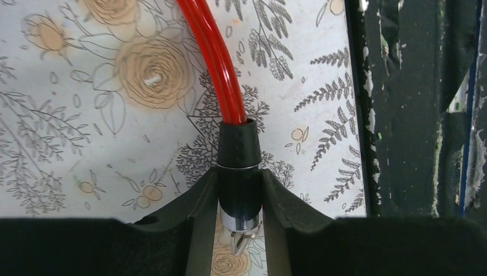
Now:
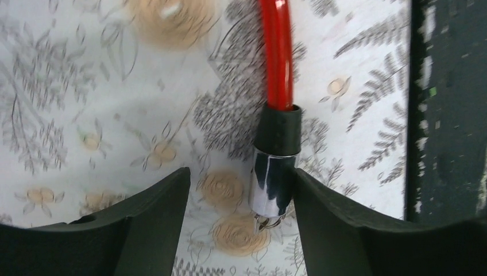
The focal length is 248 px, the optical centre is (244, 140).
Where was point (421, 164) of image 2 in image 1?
[378, 194]
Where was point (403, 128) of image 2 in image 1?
[359, 165]
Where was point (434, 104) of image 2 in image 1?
[382, 146]
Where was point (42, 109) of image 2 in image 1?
[42, 162]
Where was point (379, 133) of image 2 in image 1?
[339, 170]
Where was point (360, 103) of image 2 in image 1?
[320, 146]
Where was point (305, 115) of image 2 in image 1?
[273, 158]
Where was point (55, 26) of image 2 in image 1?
[55, 95]
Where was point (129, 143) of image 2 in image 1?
[120, 187]
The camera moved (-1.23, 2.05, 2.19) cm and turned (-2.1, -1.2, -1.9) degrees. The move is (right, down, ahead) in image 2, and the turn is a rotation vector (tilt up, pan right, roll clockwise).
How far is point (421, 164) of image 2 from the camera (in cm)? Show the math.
Match in image 1: (378, 194)
Lens distortion: small
Without the rotation = (378, 194) rotated by (2.1, 1.2, 1.9) degrees = (382, 190)
Parallax in x = 382 - 421 = -39 px
Pixels from centre = 382 - 244 = 138 px
Depth = (focal length * move right - pixels from centre * move ahead) / parallax = (248 * (-1.23) - 138 * 2.19) / (-39) = (-305.04 - 302.22) / (-39) = -607.26 / (-39) = 15.6 cm
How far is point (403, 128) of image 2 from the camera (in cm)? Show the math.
Match in image 1: (359, 165)
Lens distortion: small
Without the rotation = (359, 165) rotated by (2.1, 1.2, 1.9) degrees = (364, 160)
Parallax in x = 364 - 403 = -39 px
Pixels from centre = 364 - 244 = 120 px
Depth = (focal length * move right - pixels from centre * move ahead) / parallax = (248 * (-1.23) - 120 * 2.19) / (-39) = (-305.04 - 262.8) / (-39) = -567.84 / (-39) = 14.6 cm
